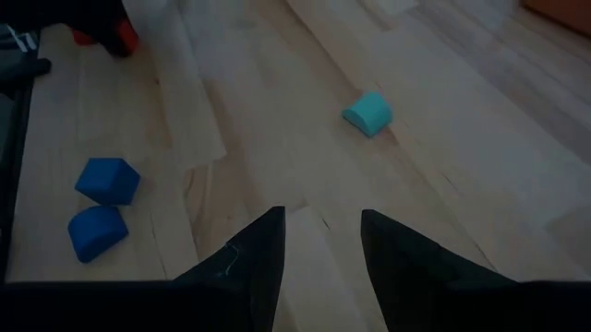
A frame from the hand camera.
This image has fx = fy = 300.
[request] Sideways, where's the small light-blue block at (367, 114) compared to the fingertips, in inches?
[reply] 1.9 in to the right, approximately.
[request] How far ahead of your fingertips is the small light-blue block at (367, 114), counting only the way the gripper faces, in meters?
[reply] Approximately 0.162 m.
